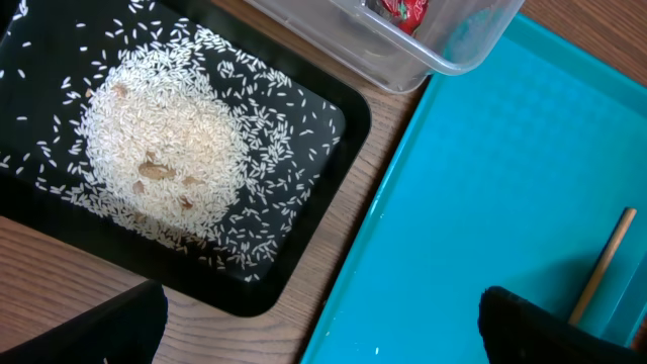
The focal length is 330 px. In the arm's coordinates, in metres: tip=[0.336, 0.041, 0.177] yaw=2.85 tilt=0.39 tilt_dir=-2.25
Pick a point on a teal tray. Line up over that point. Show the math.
Teal tray: pixel (516, 177)
Spot straight below the gripper: (290, 202)
Error right in the image ≈ 0.205 m
Error up in the image ≈ 0.020 m
Image right, in the arm's axes = (cos(yaw), sin(yaw)) = (cos(2.85), sin(2.85)) = (-0.958, 0.287)
Image up, in the arm's axes = (-sin(yaw), cos(yaw)) = (-0.287, -0.958)
Move = error right * image right + error up * image up = 0.205 * (-0.958, 0.287) + 0.020 * (-0.287, -0.958) = (-0.202, 0.040) m
New position = tip + move = (0.336, 0.041) + (-0.202, 0.040) = (0.134, 0.081) m
Distance to move = sqrt((-0.202)^2 + 0.040^2) = 0.206 m
Already lined up (within 0.02 m)? 0.206 >= 0.02, so no
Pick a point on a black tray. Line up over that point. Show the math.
Black tray: pixel (30, 206)
Spot straight below the gripper: (290, 202)
Error right in the image ≈ -0.188 m
Error up in the image ≈ 0.001 m
Image right, in the arm's axes = (cos(yaw), sin(yaw)) = (cos(2.85), sin(2.85)) = (-0.958, 0.287)
Image up, in the arm's axes = (-sin(yaw), cos(yaw)) = (-0.287, -0.958)
Move = error right * image right + error up * image up = -0.188 * (-0.958, 0.287) + 0.001 * (-0.287, -0.958) = (0.180, -0.055) m
New position = tip + move = (0.336, 0.041) + (0.180, -0.055) = (0.516, -0.014) m
Distance to move = sqrt(0.180^2 + (-0.055)^2) = 0.188 m
Already lined up (within 0.02 m)? 0.188 >= 0.02, so no
